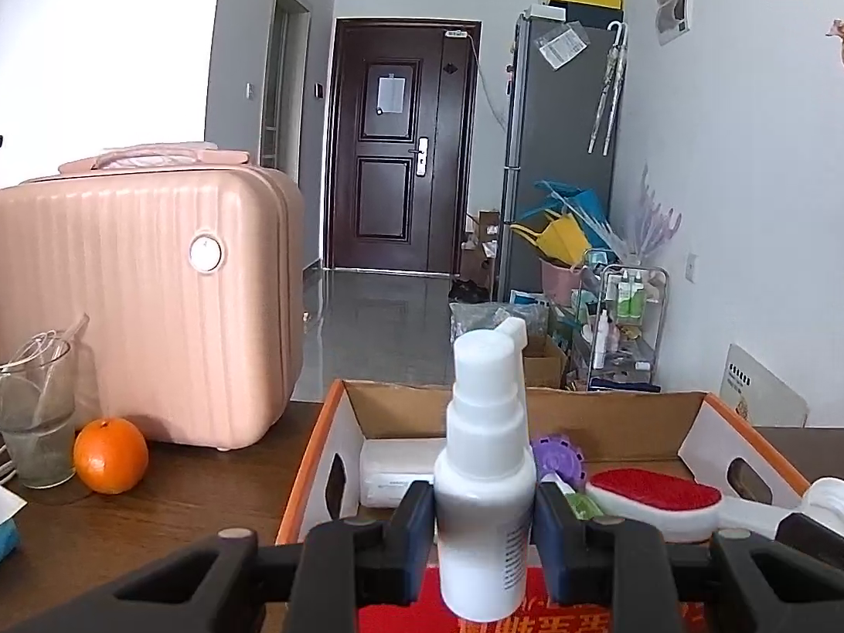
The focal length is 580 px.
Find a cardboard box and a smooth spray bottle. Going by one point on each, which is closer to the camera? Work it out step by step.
Cardboard box: at (672, 433), depth: about 50.3 cm
Smooth spray bottle: at (487, 467), depth: about 13.5 cm
Depths: 13.5 < 50.3
Closer: smooth spray bottle
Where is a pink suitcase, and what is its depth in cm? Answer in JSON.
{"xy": [173, 244], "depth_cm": 38.0}
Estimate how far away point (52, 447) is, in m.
0.36
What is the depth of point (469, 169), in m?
4.46
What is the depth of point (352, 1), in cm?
392.0
